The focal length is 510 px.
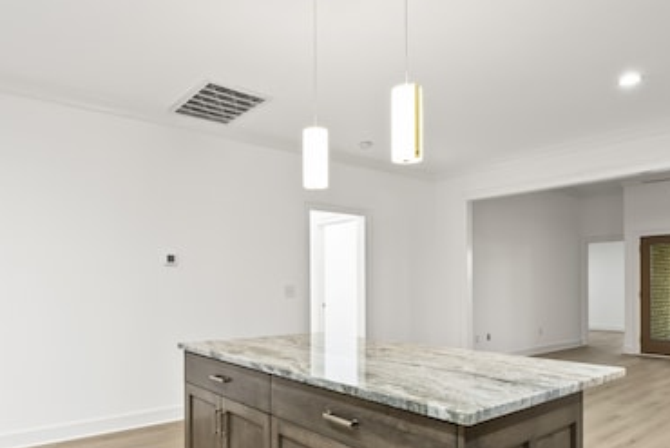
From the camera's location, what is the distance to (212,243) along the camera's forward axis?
15.4 feet

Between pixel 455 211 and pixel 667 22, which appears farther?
pixel 455 211

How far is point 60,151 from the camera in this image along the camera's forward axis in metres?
3.96

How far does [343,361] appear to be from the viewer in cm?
193

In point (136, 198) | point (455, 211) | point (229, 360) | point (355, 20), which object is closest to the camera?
point (229, 360)

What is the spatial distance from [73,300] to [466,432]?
11.7 ft

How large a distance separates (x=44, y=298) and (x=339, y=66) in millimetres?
2738

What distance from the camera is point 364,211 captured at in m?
5.97

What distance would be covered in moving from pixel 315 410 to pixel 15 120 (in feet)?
11.1

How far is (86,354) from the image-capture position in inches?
152

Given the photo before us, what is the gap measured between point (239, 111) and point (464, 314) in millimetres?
3781

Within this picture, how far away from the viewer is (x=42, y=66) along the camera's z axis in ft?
11.4

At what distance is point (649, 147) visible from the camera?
194 inches

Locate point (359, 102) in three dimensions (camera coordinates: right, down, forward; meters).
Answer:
(0.19, -0.95, 4.24)

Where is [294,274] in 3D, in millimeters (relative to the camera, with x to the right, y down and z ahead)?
(-421, 540, 5196)

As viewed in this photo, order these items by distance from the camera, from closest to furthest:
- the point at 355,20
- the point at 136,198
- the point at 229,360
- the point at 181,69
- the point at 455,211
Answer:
the point at 229,360 → the point at 355,20 → the point at 181,69 → the point at 136,198 → the point at 455,211

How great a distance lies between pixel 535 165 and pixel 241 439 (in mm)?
4823

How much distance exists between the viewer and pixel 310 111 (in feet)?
14.5

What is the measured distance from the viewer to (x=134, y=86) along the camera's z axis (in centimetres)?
384

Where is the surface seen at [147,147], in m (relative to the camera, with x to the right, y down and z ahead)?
(-1.59, -0.62, 4.39)

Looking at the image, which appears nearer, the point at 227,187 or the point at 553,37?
the point at 553,37

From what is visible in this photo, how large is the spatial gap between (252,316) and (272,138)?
5.68 ft

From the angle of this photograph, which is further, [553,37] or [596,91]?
[596,91]
